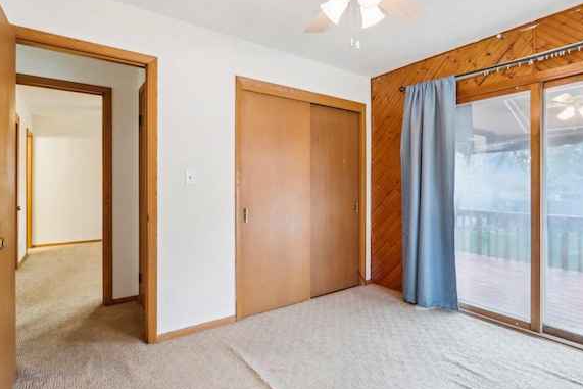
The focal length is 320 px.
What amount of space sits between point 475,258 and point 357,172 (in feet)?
4.92

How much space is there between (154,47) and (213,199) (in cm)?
124

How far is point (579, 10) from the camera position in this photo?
2142 mm

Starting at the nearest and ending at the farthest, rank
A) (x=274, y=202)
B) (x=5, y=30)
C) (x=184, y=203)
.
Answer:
(x=5, y=30) → (x=184, y=203) → (x=274, y=202)

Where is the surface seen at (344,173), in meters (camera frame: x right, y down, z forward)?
(0.61, -0.25, 3.59)

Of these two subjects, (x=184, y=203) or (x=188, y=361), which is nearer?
(x=188, y=361)

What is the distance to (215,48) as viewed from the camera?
2.64 m

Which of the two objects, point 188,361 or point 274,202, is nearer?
point 188,361

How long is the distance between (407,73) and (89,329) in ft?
12.4

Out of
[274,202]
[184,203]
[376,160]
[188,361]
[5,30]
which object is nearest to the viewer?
[5,30]

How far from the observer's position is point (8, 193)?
5.76ft

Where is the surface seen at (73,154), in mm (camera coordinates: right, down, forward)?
(-4262, -784, 6301)

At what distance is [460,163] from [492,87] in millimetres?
708

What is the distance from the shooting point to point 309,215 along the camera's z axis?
330 centimetres

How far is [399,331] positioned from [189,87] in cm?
258

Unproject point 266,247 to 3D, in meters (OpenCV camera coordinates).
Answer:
(-0.23, 0.50, 3.01)

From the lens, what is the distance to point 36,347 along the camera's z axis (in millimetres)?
2341

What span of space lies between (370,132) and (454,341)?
232 cm

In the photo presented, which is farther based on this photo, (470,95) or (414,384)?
(470,95)

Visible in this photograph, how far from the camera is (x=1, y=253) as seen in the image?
1.64 m

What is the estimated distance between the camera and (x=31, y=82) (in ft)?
9.60

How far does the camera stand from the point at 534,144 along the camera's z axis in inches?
95.7

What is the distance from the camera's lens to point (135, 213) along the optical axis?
3.35m
